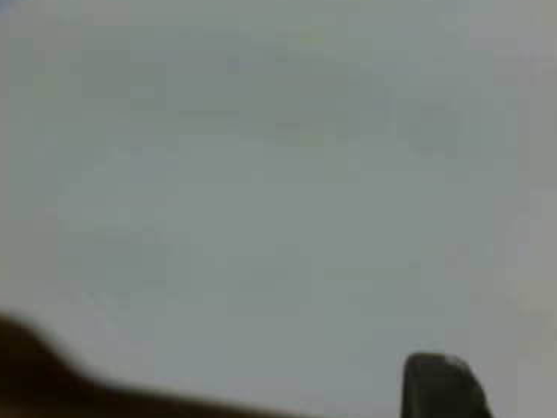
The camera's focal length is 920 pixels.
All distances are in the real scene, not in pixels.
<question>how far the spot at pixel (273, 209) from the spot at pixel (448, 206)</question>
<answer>distance from the spot at pixel (273, 209) to the spot at pixel (448, 206) is roughly 8.6 cm</answer>
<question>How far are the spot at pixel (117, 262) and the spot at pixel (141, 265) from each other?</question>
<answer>As the crow flies, the spot at pixel (117, 262) to the spot at pixel (141, 265) is 1.2 cm.</answer>
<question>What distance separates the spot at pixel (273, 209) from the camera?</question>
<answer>The spot at pixel (273, 209) appears at a camera distance of 46.1 cm.</answer>
